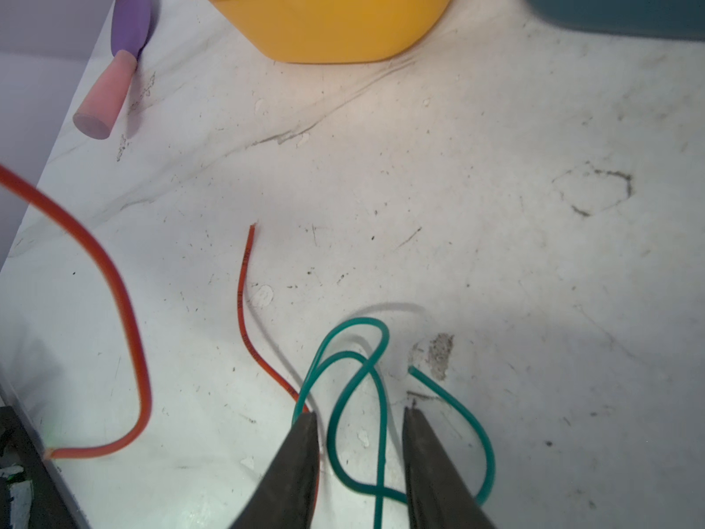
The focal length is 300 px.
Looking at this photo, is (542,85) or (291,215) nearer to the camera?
(542,85)

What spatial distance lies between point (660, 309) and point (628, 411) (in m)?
0.03

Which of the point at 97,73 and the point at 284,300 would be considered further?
the point at 97,73

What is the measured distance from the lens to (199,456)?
0.17 m

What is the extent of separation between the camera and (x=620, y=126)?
11.1 cm

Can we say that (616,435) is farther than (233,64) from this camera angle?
No

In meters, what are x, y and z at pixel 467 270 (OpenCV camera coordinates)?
(0.049, 0.002, 0.126)

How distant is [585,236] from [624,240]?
0.037 feet

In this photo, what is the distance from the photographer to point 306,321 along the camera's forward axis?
15.7cm

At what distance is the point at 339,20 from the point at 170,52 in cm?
23.9

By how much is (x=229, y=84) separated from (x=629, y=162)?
25.2 cm

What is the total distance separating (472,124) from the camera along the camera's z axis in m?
0.14

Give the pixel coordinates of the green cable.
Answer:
(360,321)

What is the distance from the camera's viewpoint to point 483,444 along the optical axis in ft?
0.37

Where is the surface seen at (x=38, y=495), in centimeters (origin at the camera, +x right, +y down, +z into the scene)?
(-22.3, 15.3, 21.9)

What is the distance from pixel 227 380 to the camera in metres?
0.17

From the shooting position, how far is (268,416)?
0.515 feet

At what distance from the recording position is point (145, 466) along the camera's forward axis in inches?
7.47
